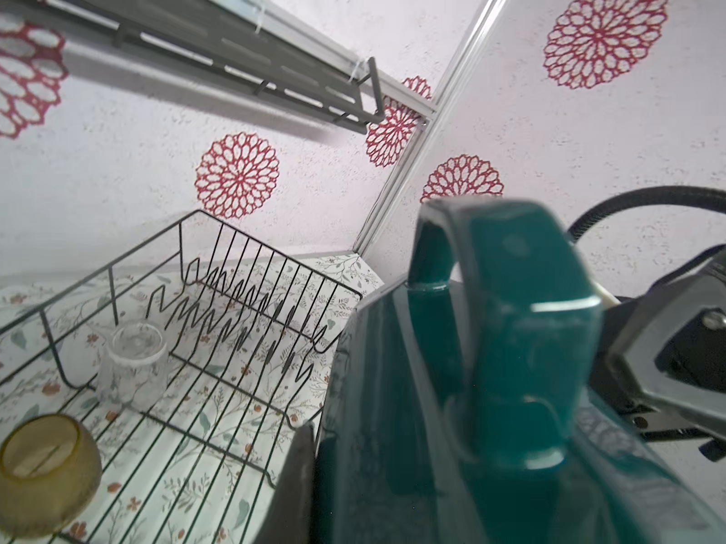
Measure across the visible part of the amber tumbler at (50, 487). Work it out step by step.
Physical size ≈ 8.3 cm
Opposite edges: (4, 441), (78, 515)
Size in the image = sqrt((78 - 4)^2 + (515 - 441)^2) = 105 px
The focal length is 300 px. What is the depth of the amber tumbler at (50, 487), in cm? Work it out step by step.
Distance from the camera = focal length * physical size / size in the image = 300 * 8.3 / 105 = 23.7 cm
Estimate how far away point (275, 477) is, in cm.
37.4
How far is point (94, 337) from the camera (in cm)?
40.6
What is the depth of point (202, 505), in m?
0.33
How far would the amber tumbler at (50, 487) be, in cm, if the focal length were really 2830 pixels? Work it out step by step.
Distance from the camera = focal length * physical size / size in the image = 2830 * 8.3 / 105 = 223.7 cm
